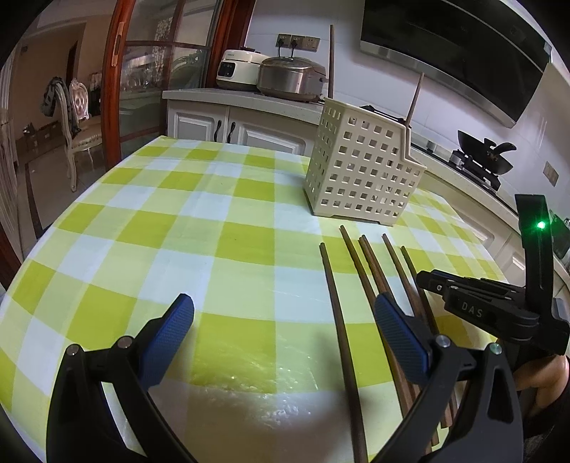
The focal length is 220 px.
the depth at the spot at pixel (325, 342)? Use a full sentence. The image puts the spot at pixel (325, 342) at a depth of 15.3 centimetres.
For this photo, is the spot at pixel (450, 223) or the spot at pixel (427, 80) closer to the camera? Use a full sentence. In this photo, of the spot at pixel (450, 223) and the spot at pixel (427, 80), the one closer to the camera is the spot at pixel (450, 223).
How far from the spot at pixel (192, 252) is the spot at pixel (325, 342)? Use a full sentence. The distance of the spot at pixel (325, 342) from the spot at pixel (192, 252) is about 14.2 centimetres.
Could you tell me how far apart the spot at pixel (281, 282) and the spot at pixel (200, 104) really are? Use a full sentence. The Euclidean distance from the spot at pixel (281, 282) to the spot at pixel (200, 104) measures 85.5 centimetres.
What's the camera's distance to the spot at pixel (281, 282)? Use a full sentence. In this image, the depth of the spot at pixel (281, 282) is roughly 19.1 centimetres.
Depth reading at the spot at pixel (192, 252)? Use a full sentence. From the viewpoint of this photo, the spot at pixel (192, 252) is 19.6 centimetres away.
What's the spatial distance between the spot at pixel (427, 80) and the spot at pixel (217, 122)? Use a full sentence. The spot at pixel (427, 80) and the spot at pixel (217, 122) are 105.3 centimetres apart.
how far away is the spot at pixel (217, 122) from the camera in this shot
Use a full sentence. The distance from the camera to the spot at pixel (217, 122) is 75.0 centimetres.
